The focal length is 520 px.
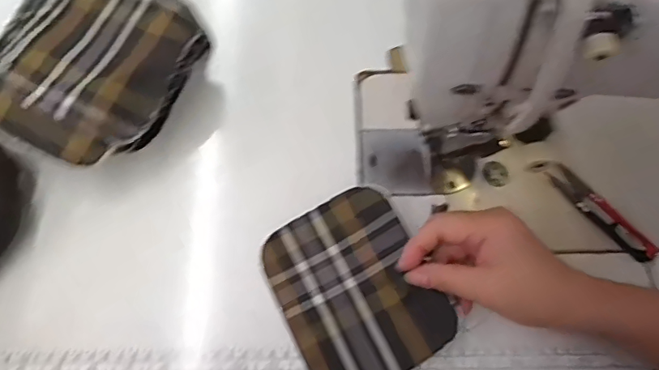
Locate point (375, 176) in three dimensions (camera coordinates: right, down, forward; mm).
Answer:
(40, -7, 441)

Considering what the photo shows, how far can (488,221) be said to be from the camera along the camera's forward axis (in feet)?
1.169

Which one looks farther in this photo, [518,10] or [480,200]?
[480,200]

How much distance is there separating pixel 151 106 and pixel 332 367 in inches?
10.11

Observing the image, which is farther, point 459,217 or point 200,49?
point 200,49

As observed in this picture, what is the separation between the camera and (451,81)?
0.947 feet

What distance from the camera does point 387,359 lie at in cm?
37.3

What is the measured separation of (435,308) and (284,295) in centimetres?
11.4

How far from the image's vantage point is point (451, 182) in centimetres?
43.9

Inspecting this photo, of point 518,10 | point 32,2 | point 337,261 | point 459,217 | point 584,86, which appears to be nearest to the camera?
point 518,10

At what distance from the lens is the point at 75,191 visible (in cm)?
44.2

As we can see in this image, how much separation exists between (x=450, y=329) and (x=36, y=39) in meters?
0.397

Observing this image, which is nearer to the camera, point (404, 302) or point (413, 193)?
point (404, 302)

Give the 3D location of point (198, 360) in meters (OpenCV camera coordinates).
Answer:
(-0.094, 0.127, 0.380)

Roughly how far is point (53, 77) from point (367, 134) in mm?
255

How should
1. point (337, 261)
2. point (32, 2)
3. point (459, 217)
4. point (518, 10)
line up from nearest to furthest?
point (518, 10), point (459, 217), point (337, 261), point (32, 2)

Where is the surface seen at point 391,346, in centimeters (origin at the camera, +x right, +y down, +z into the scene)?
(4.6, 11.9, 37.8)

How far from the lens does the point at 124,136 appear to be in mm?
419

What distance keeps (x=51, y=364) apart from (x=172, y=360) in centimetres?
8.4

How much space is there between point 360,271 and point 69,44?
29.8 centimetres

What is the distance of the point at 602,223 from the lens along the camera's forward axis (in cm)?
41.1

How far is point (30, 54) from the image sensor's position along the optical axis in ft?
1.418

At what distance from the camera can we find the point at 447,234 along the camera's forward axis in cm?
36.4
